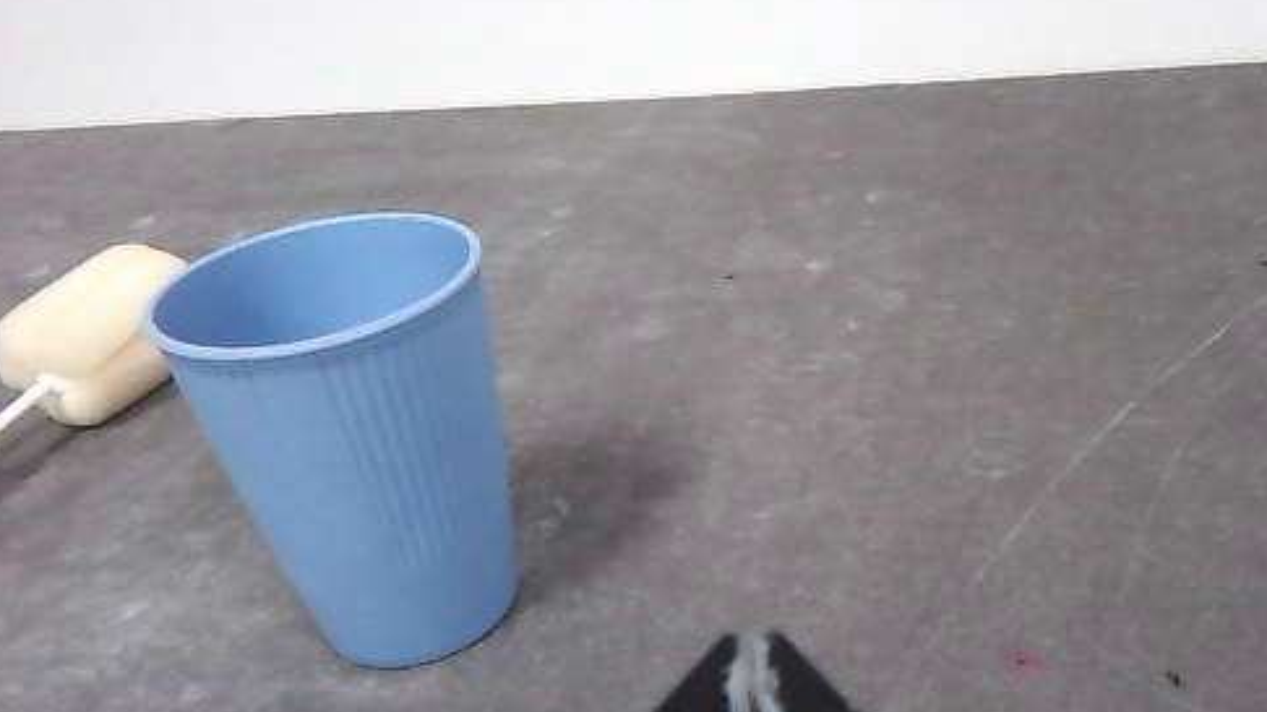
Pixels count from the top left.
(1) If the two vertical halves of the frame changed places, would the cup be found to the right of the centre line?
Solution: yes
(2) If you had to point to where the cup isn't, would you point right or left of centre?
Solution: right
